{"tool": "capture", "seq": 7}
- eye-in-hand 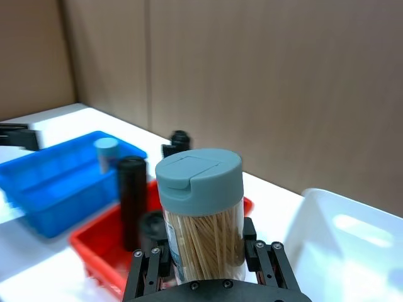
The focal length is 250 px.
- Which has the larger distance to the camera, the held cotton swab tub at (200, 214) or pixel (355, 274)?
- pixel (355, 274)
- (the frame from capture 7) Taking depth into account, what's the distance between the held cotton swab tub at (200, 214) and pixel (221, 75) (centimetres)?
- 51.2 centimeters
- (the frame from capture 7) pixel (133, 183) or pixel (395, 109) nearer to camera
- pixel (133, 183)
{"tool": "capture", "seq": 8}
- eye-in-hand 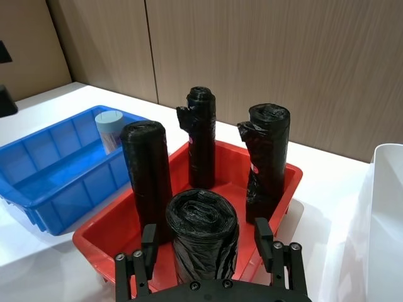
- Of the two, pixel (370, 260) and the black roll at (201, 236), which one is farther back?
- pixel (370, 260)
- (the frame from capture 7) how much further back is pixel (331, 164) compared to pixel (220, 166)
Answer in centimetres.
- 39.2 centimeters
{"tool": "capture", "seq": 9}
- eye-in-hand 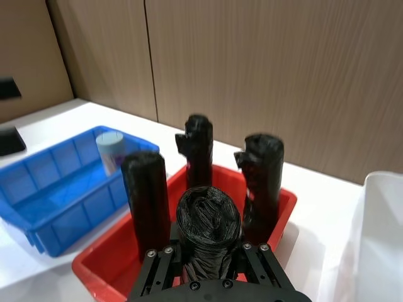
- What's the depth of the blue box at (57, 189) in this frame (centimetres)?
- 46.2 centimeters
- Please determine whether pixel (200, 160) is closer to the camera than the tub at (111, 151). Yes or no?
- yes
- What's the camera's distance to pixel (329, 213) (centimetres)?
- 41.3 centimeters
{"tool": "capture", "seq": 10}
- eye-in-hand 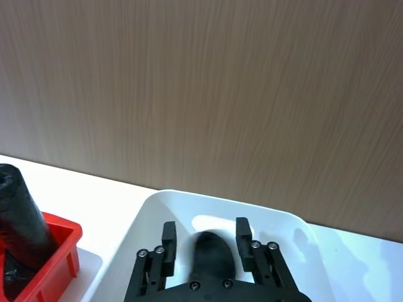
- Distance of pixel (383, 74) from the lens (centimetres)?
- 31.9 centimeters
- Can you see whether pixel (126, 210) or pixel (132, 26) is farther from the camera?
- pixel (126, 210)
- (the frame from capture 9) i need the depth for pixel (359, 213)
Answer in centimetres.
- 28.3 centimeters
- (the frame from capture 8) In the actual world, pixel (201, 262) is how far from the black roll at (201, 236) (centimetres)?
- 2.1 centimeters
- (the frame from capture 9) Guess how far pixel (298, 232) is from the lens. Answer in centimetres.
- 38.1 centimeters
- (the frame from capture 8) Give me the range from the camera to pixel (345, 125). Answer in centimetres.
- 45.0 centimeters
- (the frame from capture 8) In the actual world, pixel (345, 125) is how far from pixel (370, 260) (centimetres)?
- 24.1 centimeters
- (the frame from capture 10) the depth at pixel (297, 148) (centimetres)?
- 39.1 centimeters
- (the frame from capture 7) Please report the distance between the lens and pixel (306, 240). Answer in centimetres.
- 44.1 centimeters
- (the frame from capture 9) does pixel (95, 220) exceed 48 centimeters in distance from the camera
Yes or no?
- no
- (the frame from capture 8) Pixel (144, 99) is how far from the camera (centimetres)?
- 72.3 centimeters
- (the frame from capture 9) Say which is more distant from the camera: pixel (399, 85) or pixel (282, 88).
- pixel (282, 88)
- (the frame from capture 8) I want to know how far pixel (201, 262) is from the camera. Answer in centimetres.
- 15.3 centimeters
